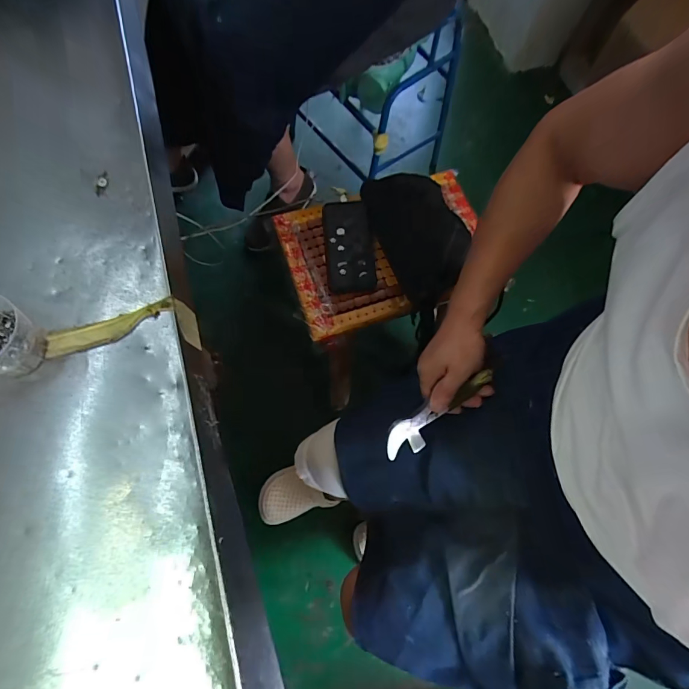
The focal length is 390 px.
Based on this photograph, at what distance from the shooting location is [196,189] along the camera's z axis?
1.250m

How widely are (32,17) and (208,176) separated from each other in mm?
739

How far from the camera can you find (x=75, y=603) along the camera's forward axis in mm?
287

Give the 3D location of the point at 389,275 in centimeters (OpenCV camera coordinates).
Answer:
(7.6, -11.7, 65.9)

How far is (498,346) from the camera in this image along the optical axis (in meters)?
0.528

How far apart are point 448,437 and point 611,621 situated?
0.245 meters

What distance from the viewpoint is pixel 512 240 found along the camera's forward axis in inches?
16.99

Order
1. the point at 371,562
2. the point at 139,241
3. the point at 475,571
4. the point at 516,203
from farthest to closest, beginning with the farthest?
the point at 371,562
the point at 475,571
the point at 516,203
the point at 139,241

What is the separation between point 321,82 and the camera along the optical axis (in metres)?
0.878

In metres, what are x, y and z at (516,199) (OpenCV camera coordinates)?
(0.184, -0.155, 0.414)

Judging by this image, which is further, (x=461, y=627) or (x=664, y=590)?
(x=461, y=627)

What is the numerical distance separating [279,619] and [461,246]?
0.927 metres

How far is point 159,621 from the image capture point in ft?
0.948

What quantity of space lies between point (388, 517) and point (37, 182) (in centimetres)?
59.5

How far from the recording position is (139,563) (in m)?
0.299

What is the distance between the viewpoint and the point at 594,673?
1.297 feet

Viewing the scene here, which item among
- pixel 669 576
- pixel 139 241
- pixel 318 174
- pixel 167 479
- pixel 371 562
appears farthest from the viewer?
pixel 318 174

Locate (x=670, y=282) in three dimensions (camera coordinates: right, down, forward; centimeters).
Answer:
(21.1, -4.0, 25.2)

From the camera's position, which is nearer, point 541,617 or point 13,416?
point 13,416

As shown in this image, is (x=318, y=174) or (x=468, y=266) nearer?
(x=468, y=266)

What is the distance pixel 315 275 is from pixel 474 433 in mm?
351

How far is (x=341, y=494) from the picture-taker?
1.811 feet

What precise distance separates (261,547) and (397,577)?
55.9 cm
